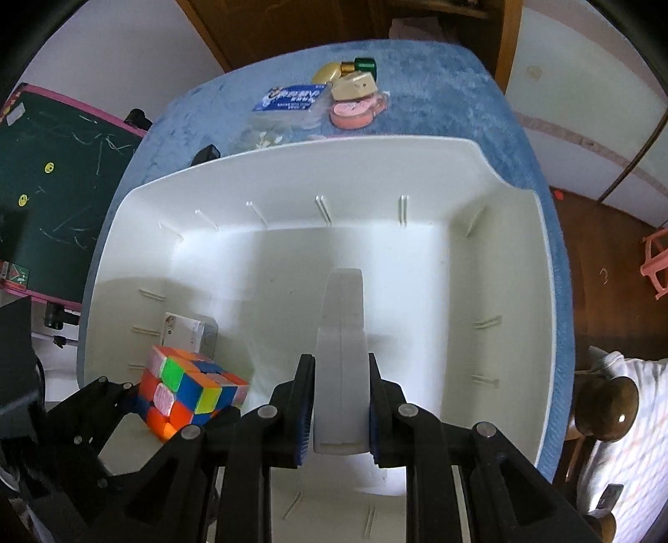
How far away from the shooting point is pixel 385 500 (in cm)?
14.4

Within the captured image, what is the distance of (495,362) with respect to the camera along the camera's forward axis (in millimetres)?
127

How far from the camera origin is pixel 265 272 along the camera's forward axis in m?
0.205

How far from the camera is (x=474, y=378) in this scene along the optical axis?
151mm

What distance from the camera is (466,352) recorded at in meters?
0.159

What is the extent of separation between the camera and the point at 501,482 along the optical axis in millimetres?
43

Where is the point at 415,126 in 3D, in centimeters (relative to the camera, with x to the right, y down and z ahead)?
(7.8, -17.0, 21.2)

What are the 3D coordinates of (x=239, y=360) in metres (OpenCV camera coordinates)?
(-0.080, 0.052, 0.194)

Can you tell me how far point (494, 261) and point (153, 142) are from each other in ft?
1.841

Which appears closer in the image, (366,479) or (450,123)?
(366,479)

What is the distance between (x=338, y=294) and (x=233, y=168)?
108 mm

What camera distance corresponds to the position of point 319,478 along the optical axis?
15.9 centimetres

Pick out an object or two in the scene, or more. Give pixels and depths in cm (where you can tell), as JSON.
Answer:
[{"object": "bin", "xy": [501, 250], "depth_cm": 12.9}, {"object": "cube", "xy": [190, 390], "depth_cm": 11.8}, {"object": "blue packet", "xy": [292, 97], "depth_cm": 21.7}, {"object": "chalkboard", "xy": [54, 188]}, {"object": "small white labelled box", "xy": [183, 329], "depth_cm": 19.0}, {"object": "blue cloth", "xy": [439, 84], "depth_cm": 22.3}]

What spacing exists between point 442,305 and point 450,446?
0.120 metres

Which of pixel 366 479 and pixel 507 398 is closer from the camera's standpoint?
pixel 507 398

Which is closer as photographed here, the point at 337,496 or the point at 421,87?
the point at 337,496

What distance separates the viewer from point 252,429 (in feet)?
0.221

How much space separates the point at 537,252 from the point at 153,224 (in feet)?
0.986
